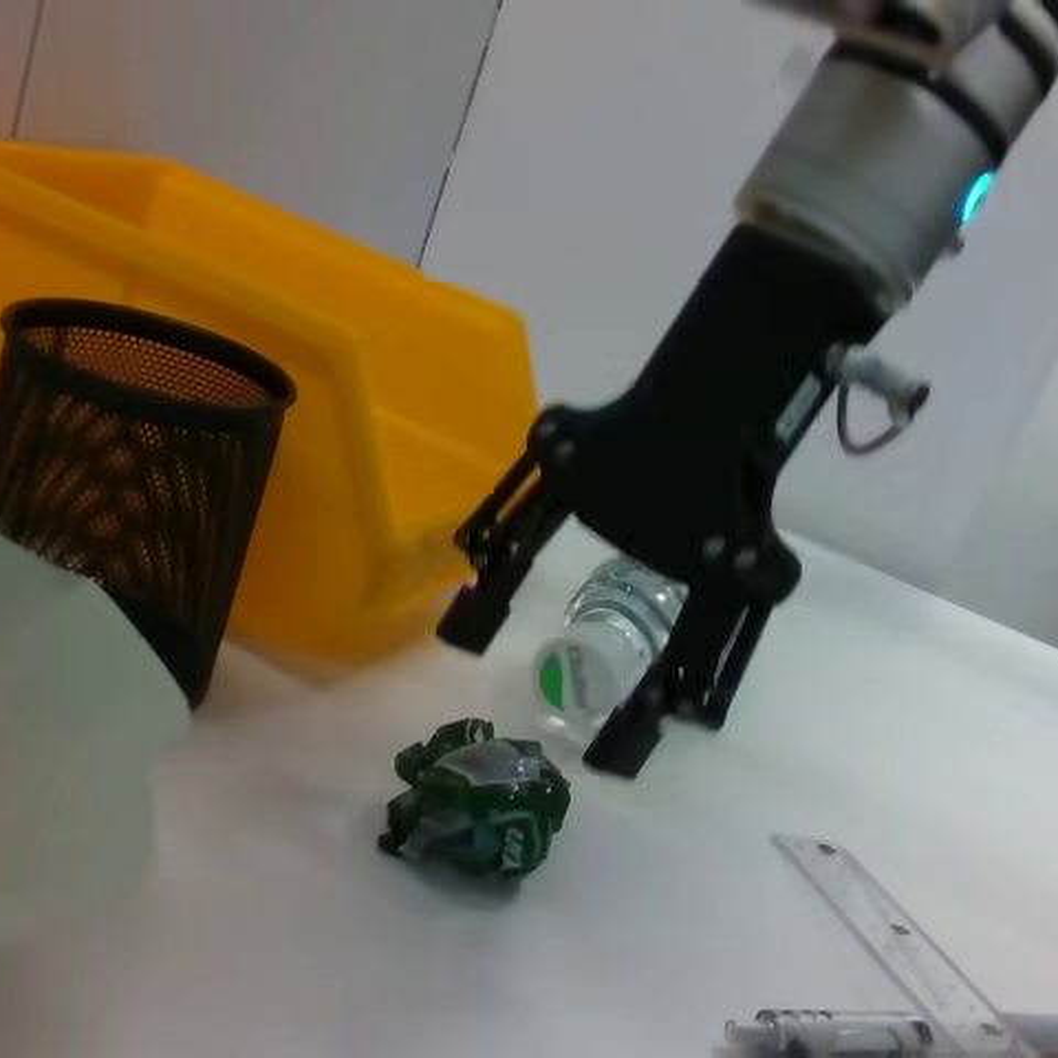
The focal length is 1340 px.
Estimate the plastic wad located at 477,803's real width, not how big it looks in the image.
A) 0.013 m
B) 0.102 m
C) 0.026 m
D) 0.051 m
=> D)
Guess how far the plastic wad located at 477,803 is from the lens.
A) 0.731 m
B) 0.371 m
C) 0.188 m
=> B)
